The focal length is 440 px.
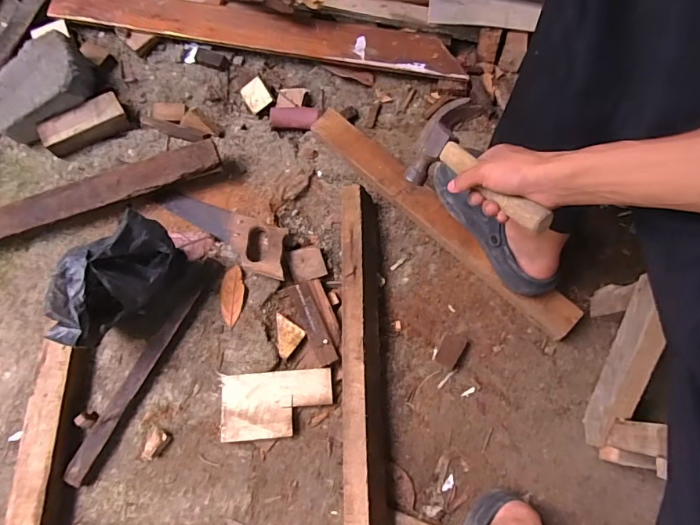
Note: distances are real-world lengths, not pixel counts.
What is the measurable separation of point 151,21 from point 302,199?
1.601ft

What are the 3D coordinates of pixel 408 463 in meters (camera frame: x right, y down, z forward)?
(0.091, 0.315, 0.697)

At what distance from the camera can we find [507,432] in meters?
0.715

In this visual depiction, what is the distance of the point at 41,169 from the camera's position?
0.870m

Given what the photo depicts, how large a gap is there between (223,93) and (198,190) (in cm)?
23.1

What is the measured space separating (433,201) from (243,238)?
0.338m

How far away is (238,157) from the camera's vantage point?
0.861 m

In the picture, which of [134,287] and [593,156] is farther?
[134,287]

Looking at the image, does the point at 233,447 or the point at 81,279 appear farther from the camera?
the point at 233,447

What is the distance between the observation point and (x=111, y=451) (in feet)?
2.363

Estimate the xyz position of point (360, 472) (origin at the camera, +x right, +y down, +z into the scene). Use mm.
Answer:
(15, 293, 622)

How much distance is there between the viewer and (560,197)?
1.450ft

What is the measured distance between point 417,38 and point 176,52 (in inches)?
19.67

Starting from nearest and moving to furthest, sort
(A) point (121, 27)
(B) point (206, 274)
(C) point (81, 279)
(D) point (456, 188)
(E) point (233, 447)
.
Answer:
1. (D) point (456, 188)
2. (C) point (81, 279)
3. (E) point (233, 447)
4. (B) point (206, 274)
5. (A) point (121, 27)

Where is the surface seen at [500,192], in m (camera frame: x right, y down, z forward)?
(0.162, -0.075, 0.475)

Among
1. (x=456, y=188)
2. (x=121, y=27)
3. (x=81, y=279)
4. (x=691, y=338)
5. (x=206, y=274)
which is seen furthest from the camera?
(x=121, y=27)

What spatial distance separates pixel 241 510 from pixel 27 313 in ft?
1.654

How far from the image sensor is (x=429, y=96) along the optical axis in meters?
0.871

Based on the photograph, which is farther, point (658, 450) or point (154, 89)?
point (154, 89)

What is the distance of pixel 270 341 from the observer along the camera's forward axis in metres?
0.760

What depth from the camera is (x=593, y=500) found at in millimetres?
681

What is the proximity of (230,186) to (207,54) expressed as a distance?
0.960 feet

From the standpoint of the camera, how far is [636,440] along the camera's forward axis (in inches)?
22.51
